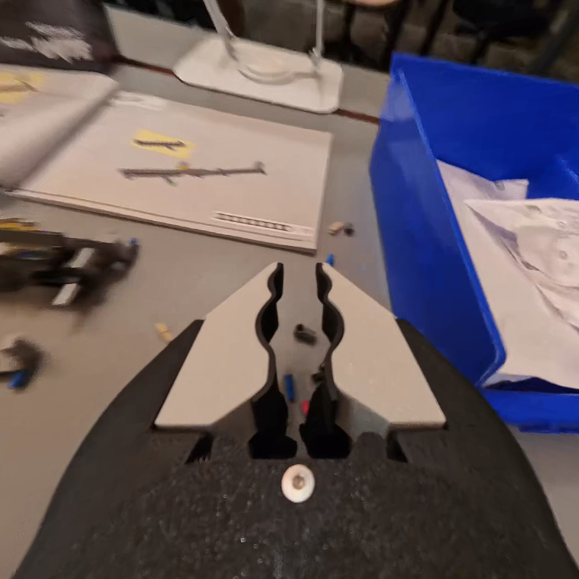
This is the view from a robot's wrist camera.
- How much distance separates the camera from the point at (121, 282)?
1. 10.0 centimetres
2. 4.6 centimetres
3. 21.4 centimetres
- 3
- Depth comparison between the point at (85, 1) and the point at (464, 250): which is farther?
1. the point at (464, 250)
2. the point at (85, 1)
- 2
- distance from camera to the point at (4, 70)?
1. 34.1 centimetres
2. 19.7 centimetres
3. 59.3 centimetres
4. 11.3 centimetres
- 1
